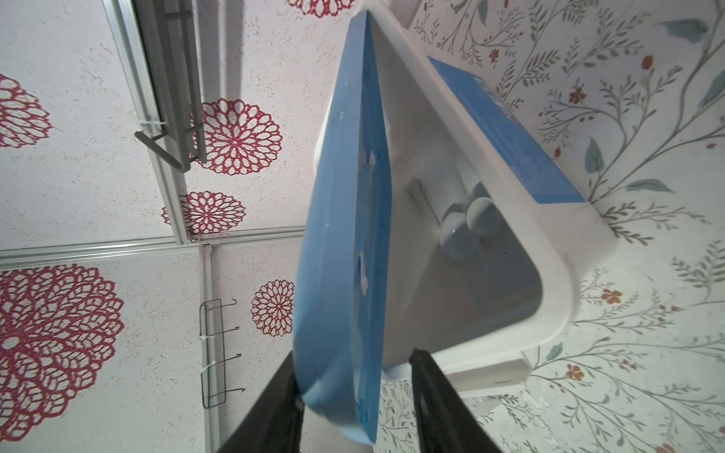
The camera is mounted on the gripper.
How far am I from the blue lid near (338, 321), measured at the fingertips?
My estimate: 1.4 inches.
